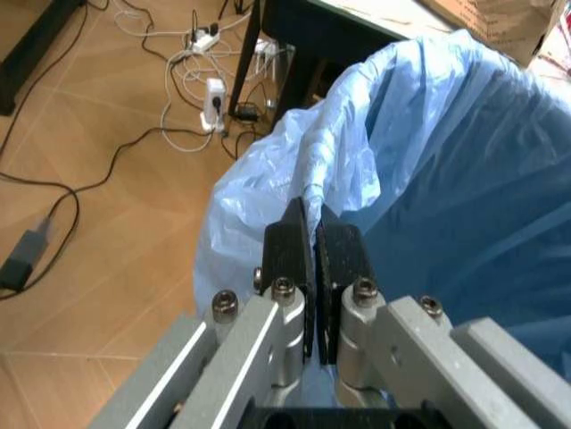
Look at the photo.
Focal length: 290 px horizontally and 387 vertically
- Tell me the distance from the viewpoint to pixel (57,391).
1. 0.207m
2. 0.678m
3. 0.375m
- 2
- At what distance from the camera does pixel (177,63) appear?
1. 0.698m
2. 1.456m
- 2
- Pixel (260,174) — depth?
1. 0.175m
2. 0.061m
3. 0.103m
4. 0.297m
- 1
- I'm wondering how far pixel (20,380) is from pixel (95,223).
1. 0.716m
2. 0.092m
3. 0.362m
4. 0.183m
- 3
- what is distance of pixel (95,223) to the camera
1. 0.910m
2. 1.495m
- 1
- how far apart pixel (76,376) and pixel (177,63)
1. 4.073m
2. 1.155m
3. 0.615m
4. 2.169m
- 2
